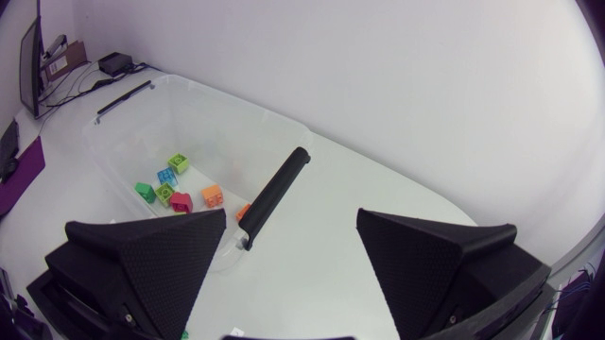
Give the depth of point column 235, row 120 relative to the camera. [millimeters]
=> about 287 millimeters
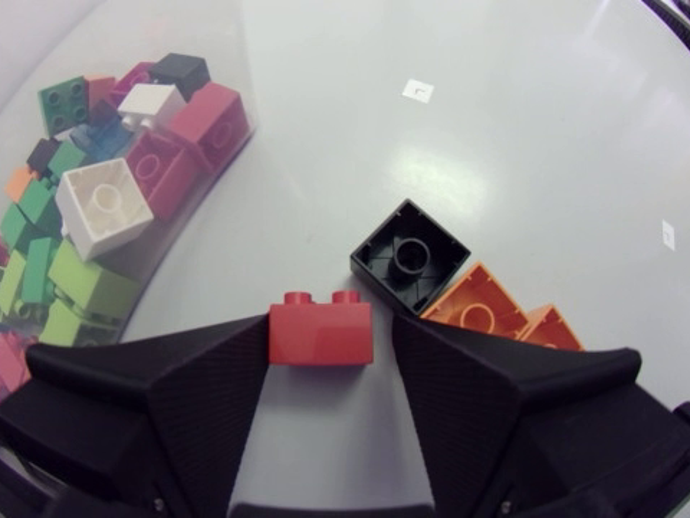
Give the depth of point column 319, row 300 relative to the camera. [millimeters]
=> about 131 millimeters
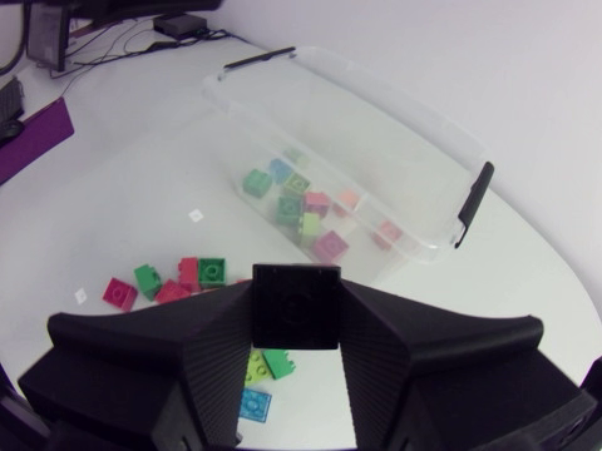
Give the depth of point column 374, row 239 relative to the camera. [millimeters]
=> about 222 millimeters
